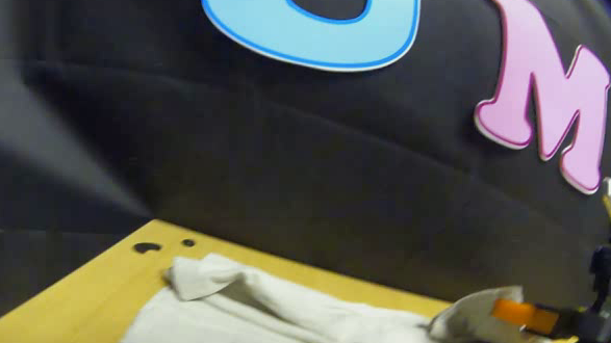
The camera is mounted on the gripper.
Distance, the spot at pixel (109, 190) to the spot at pixel (50, 246)? Measure in inches. Estimated: 6.5 inches.
Depth to the spot at pixel (233, 264), please. Measure in inches. Depth: 18.3 inches.
Depth-wise, the spot at pixel (10, 130) or the spot at pixel (50, 246): which comes first? the spot at pixel (10, 130)
please estimate depth for the spot at pixel (59, 168)
Measure in inches. 17.5 inches.
